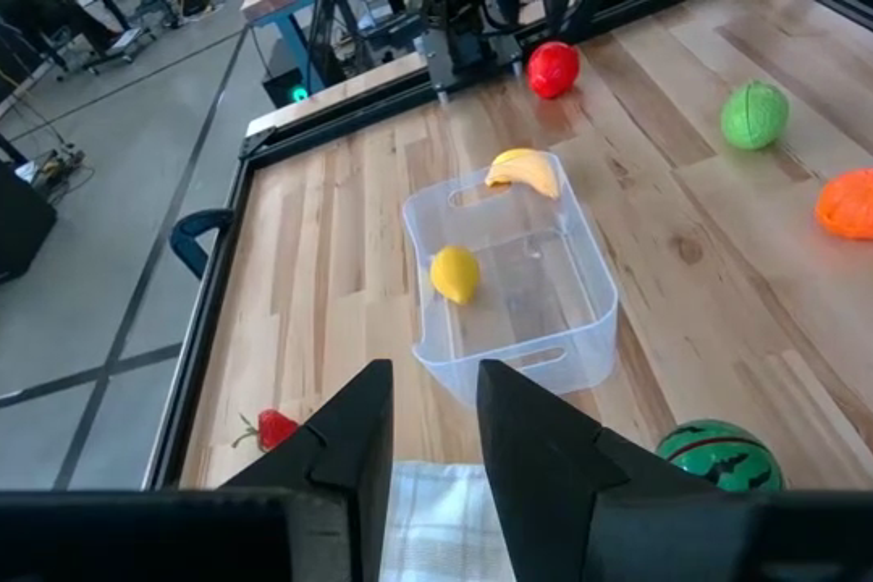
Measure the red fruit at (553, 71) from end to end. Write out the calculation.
Physical span ≈ 6.2 cm
Opposite edges: (553, 42), (553, 97)
Apparent span = 97 - 42 = 55 px
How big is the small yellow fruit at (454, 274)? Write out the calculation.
Physical span ≈ 4.6 cm
Opposite edges: (444, 295), (466, 250)
Apparent span = sqrt((466 - 444)^2 + (295 - 250)^2) = 50 px
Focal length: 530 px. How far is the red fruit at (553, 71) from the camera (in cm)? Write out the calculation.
Distance from the camera = focal length * physical span / apparent span = 530 * 6.2 / 55 = 59.7 cm
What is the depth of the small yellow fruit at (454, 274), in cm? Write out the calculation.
Distance from the camera = focal length * physical span / apparent span = 530 * 4.6 / 50 = 48.8 cm
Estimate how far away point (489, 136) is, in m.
0.65
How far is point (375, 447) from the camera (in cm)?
7.3
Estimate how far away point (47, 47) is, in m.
5.23
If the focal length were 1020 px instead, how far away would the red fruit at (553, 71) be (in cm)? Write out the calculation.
Distance from the camera = focal length * physical span / apparent span = 1020 * 6.2 / 55 = 115.0 cm
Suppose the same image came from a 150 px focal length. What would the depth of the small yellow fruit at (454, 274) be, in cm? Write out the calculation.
Distance from the camera = focal length * physical span / apparent span = 150 * 4.6 / 50 = 13.8 cm
